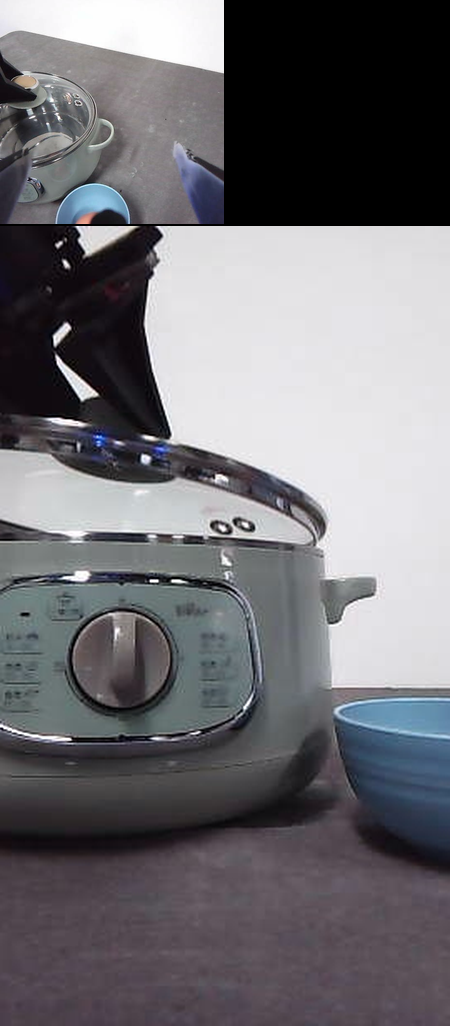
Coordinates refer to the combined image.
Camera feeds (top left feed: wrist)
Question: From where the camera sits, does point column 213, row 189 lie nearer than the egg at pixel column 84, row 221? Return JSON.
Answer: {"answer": true}

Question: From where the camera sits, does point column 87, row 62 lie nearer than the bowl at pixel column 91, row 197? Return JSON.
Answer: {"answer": false}

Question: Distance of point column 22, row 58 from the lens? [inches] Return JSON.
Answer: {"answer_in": 32.8}

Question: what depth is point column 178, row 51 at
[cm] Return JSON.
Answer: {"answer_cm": 76.6}

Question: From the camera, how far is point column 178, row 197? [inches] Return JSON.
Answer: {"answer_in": 17.4}

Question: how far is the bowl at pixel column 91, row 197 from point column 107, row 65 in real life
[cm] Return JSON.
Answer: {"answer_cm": 51.0}

